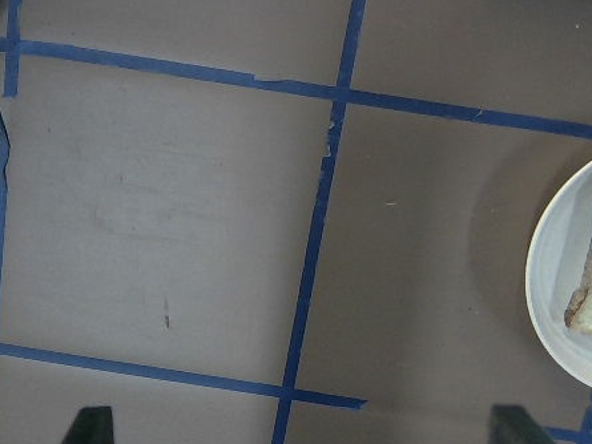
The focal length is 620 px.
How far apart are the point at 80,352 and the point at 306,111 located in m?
0.263

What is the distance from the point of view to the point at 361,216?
472 millimetres

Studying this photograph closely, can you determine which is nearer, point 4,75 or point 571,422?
point 4,75

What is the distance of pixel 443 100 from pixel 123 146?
0.238m

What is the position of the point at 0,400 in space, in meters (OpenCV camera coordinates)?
(-0.242, 0.147, 0.495)

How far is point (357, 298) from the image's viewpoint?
0.486 metres

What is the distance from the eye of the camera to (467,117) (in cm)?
45.8

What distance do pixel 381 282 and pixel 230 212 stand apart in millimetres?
128

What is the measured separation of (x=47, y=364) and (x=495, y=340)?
1.170 feet

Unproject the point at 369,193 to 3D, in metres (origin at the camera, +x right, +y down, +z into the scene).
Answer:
(0.055, -0.022, 0.468)

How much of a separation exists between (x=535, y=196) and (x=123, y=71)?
12.55 inches

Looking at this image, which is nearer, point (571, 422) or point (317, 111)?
point (317, 111)

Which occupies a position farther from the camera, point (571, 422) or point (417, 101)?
point (571, 422)

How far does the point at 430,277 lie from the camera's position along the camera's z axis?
0.484 metres

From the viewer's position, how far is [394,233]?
18.73 inches

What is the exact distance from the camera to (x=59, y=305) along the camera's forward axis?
47.8 centimetres

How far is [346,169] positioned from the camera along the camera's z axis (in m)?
0.463

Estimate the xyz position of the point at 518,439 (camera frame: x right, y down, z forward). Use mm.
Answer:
(47, 46, 136)

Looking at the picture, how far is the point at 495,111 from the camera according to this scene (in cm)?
45.8

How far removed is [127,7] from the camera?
1.411 ft

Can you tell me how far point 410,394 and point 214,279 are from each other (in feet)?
0.596
